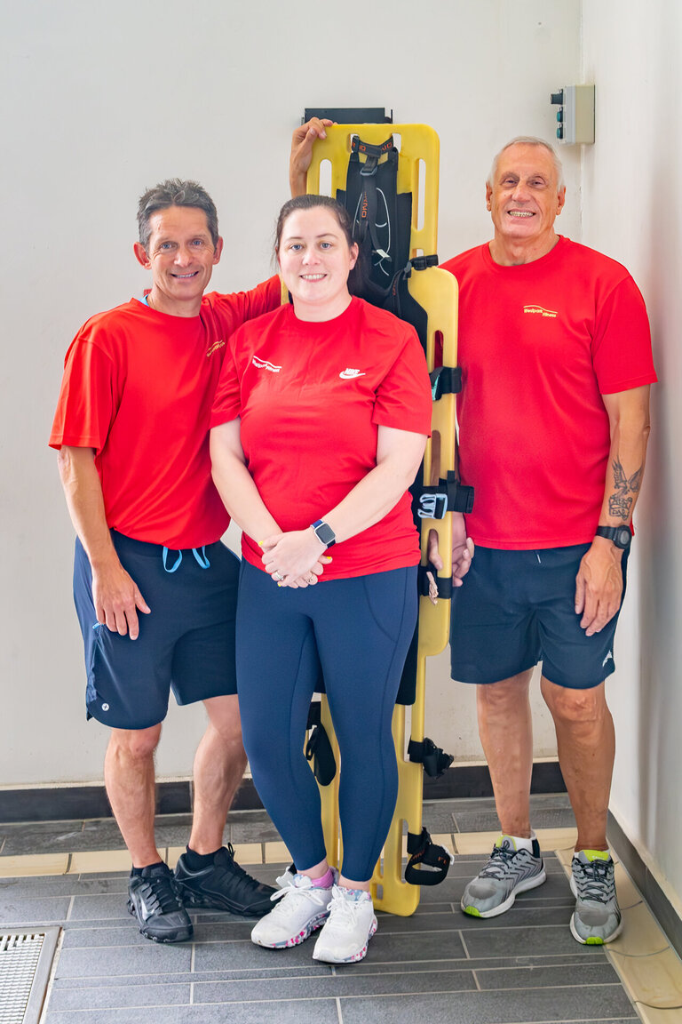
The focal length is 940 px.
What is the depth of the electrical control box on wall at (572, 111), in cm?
269.1
